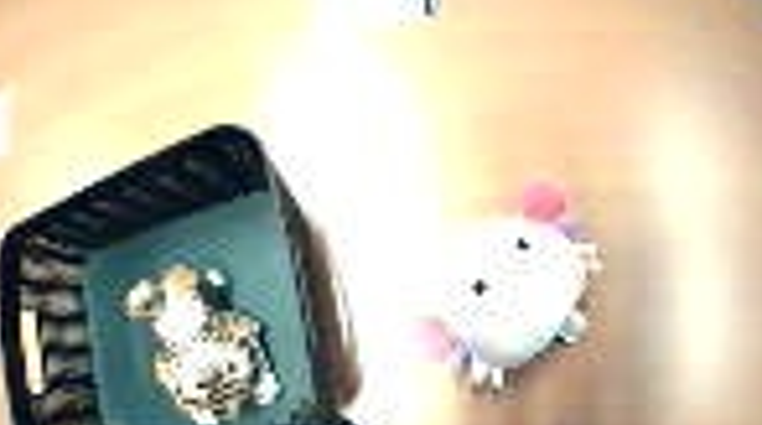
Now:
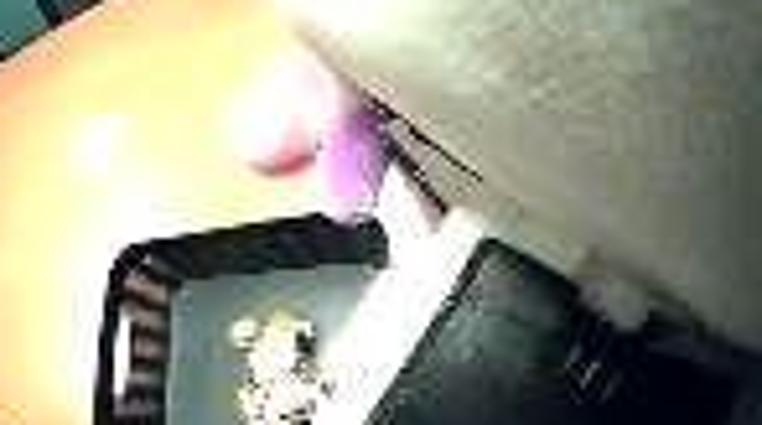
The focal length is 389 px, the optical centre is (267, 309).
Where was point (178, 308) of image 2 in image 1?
[89, 284]
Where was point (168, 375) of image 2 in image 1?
[93, 358]
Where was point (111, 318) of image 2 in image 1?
[11, 310]
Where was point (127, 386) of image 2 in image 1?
[45, 379]
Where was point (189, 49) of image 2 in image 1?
[65, 3]
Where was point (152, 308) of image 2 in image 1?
[61, 289]
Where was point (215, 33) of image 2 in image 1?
out of view
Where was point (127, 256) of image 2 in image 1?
[10, 242]
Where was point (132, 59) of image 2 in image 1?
[13, 31]
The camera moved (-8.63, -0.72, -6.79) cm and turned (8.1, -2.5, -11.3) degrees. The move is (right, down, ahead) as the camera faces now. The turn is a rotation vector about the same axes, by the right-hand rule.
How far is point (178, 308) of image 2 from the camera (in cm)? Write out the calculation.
Match in image 1: (89, 284)
Lens distortion: too large to triangulate
Depth: about 60.8 cm
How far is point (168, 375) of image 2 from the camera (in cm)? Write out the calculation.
Match in image 1: (93, 358)
Lens distortion: too large to triangulate
Depth: about 58.6 cm
